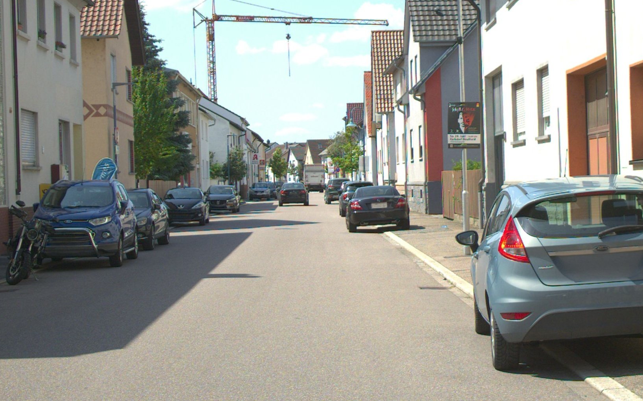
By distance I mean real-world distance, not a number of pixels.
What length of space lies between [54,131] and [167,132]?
2657 centimetres

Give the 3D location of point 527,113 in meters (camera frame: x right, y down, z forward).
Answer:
(4.63, -1.95, 30.32)

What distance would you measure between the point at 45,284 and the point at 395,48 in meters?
55.3

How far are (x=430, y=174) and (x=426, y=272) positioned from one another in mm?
33845

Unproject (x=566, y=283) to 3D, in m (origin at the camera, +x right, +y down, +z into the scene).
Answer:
(1.82, 0.61, 9.98)

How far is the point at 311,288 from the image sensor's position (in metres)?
19.1

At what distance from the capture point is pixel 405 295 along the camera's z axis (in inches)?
704

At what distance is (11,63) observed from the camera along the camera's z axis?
1161 inches

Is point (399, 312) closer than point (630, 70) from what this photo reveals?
Yes

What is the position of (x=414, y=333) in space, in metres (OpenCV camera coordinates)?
(0.92, 1.31, 13.35)

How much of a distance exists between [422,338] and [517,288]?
3.04m

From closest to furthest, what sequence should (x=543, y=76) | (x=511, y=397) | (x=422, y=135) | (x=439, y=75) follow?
(x=511, y=397) → (x=543, y=76) → (x=439, y=75) → (x=422, y=135)

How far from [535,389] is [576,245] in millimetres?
1116

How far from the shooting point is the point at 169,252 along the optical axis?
1163 inches

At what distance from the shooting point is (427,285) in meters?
19.6

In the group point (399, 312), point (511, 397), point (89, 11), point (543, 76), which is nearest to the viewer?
point (511, 397)

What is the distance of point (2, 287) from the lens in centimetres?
2132

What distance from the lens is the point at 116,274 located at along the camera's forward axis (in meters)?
23.2

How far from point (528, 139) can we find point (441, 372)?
2017 cm

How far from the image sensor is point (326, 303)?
16.7 meters

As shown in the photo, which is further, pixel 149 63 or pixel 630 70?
pixel 149 63

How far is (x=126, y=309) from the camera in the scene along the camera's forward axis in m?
16.2

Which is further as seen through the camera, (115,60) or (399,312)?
(115,60)
